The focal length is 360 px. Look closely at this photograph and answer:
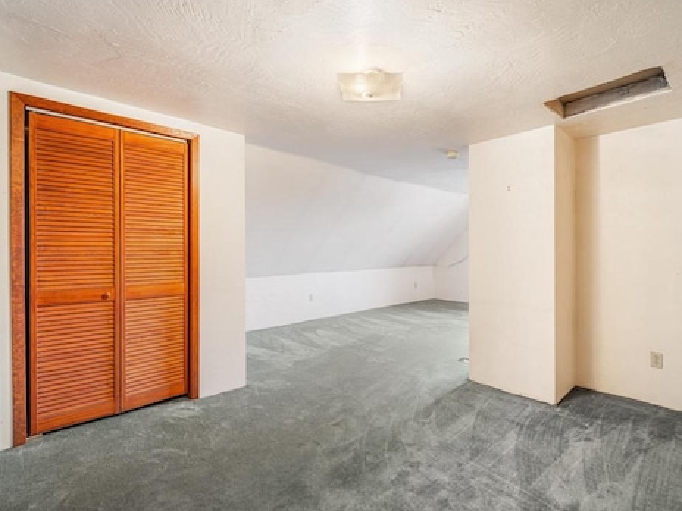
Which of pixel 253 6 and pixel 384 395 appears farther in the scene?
pixel 384 395

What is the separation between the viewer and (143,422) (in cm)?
249

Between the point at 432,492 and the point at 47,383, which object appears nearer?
the point at 432,492

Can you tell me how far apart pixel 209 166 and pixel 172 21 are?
4.76 ft

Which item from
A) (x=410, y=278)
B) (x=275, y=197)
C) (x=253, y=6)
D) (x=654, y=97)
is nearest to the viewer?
(x=253, y=6)

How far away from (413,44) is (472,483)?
208 centimetres

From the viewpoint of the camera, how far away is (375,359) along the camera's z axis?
3.76 meters

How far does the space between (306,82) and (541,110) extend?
1.54 meters

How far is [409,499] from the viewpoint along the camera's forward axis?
1.65m

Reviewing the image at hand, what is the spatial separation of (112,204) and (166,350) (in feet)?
3.53

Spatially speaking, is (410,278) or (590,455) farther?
(410,278)

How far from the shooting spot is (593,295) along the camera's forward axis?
2824 mm

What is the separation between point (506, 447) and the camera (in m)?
2.07

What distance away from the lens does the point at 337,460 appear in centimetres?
199

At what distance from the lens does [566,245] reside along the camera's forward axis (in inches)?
108

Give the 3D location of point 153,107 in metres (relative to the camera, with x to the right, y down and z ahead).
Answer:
(-1.25, -1.00, 2.53)

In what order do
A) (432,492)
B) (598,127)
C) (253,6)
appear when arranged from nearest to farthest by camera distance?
(253,6) < (432,492) < (598,127)

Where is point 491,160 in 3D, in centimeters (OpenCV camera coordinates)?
(127, -79, 294)

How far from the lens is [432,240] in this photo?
6732mm

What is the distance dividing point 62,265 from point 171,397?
1.18 m

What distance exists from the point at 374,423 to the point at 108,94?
266 cm

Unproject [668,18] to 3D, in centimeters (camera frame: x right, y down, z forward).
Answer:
(128, -93, 132)

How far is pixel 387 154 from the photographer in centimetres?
353
